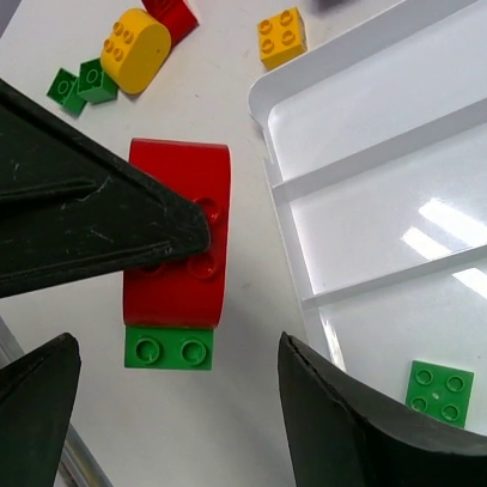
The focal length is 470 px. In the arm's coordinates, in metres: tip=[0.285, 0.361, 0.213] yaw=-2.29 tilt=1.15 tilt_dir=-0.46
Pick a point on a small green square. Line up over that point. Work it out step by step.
Small green square: pixel (438, 388)
Going straight down, the gripper lands at: (197, 348)
Offset right in the picture ≈ 0.064 m
Offset up in the picture ≈ -0.013 m
Picture right, in the arm's axes = (cos(yaw), sin(yaw)) = (cos(-2.29), sin(-2.29)) = (-0.659, -0.752)
Picture up, in the arm's axes = (-sin(yaw), cos(yaw)) = (0.752, -0.659)
Move = offset right * picture right + offset up * picture up = 0.064 * (-0.659, -0.752) + (-0.013) * (0.752, -0.659) = (-0.052, -0.040) m
Target = tip + move = (0.285, 0.361) + (-0.052, -0.040) = (0.233, 0.321) m
Distance to move = sqrt((-0.052)^2 + (-0.040)^2) = 0.066 m
Lined up before the move (within 0.02 m)? 0.066 >= 0.02, so no
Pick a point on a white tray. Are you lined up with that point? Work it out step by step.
White tray: pixel (425, 162)
Going straight down, the gripper lands at: (197, 348)
Offset right in the picture ≈ 0.067 m
Offset up in the picture ≈ 0.129 m
Picture right, in the arm's axes = (cos(yaw), sin(yaw)) = (cos(-2.29), sin(-2.29)) = (-0.659, -0.752)
Picture up, in the arm's axes = (-sin(yaw), cos(yaw)) = (0.752, -0.659)
Move = offset right * picture right + offset up * picture up = 0.067 * (-0.659, -0.752) + 0.129 * (0.752, -0.659) = (0.053, -0.135) m
Target = tip + move = (0.285, 0.361) + (0.053, -0.135) = (0.338, 0.226) m
Distance to move = sqrt(0.053^2 + (-0.135)^2) = 0.145 m
Lined up (within 0.02 m)? 0.145 >= 0.02, so no
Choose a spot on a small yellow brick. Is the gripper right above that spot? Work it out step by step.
Small yellow brick: pixel (281, 32)
Going straight down, the gripper lands at: (197, 348)
Offset right in the picture ≈ -0.018 m, after correcting for the viewing angle (in raw pixels, the point is right of the landing spot)
Offset up in the picture ≈ 0.242 m
Picture right, in the arm's axes = (cos(yaw), sin(yaw)) = (cos(-2.29), sin(-2.29)) = (-0.659, -0.752)
Picture up, in the arm's axes = (-sin(yaw), cos(yaw)) = (0.752, -0.659)
Move = offset right * picture right + offset up * picture up = -0.018 * (-0.659, -0.752) + 0.242 * (0.752, -0.659) = (0.194, -0.146) m
Target = tip + move = (0.285, 0.361) + (0.194, -0.146) = (0.479, 0.215) m
Distance to move = sqrt(0.194^2 + (-0.146)^2) = 0.243 m
Lined up (within 0.02 m)? 0.243 >= 0.02, so no
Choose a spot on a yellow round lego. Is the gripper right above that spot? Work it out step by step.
Yellow round lego: pixel (138, 47)
Going straight down, the gripper lands at: (197, 348)
Offset right in the picture ≈ -0.140 m
Offset up in the picture ≈ 0.269 m
Picture right, in the arm's axes = (cos(yaw), sin(yaw)) = (cos(-2.29), sin(-2.29)) = (-0.659, -0.752)
Picture up, in the arm's axes = (-sin(yaw), cos(yaw)) = (0.752, -0.659)
Move = offset right * picture right + offset up * picture up = -0.140 * (-0.659, -0.752) + 0.269 * (0.752, -0.659) = (0.295, -0.072) m
Target = tip + move = (0.285, 0.361) + (0.295, -0.072) = (0.580, 0.289) m
Distance to move = sqrt(0.295^2 + (-0.072)^2) = 0.304 m
Lined up (within 0.02 m)? 0.304 >= 0.02, so no
